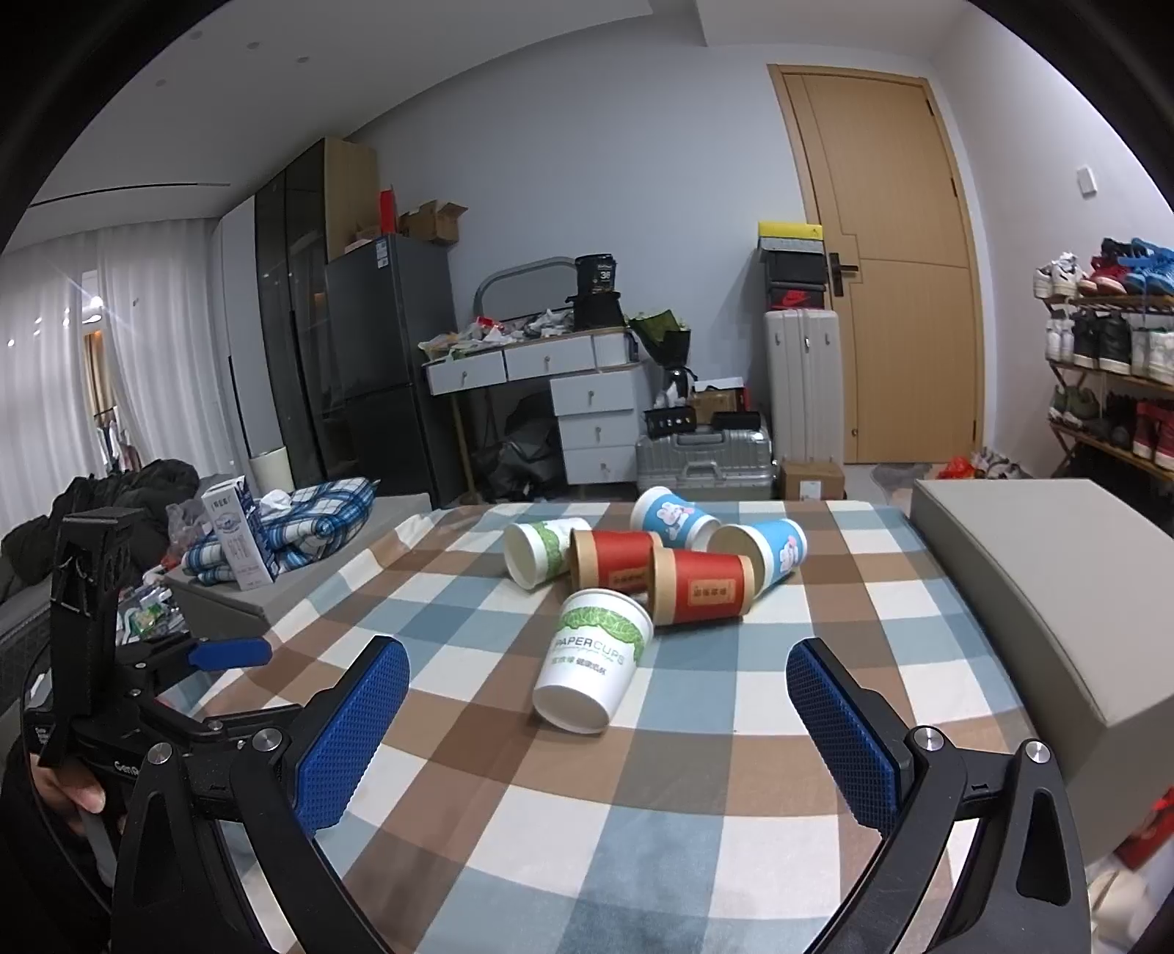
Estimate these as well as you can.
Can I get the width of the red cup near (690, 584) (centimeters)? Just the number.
5.5

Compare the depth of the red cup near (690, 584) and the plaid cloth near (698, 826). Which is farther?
red cup

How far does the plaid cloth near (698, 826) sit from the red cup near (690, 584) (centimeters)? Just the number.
18.4

